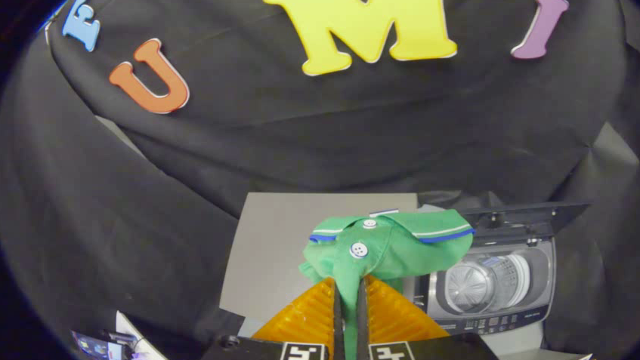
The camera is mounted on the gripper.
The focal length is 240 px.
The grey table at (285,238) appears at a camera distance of 44.2 centimeters.
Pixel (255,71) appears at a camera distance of 52.6 centimeters.
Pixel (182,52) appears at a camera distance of 46.5 centimeters.
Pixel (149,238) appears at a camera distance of 97.1 centimeters.
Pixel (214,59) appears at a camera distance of 49.4 centimeters.
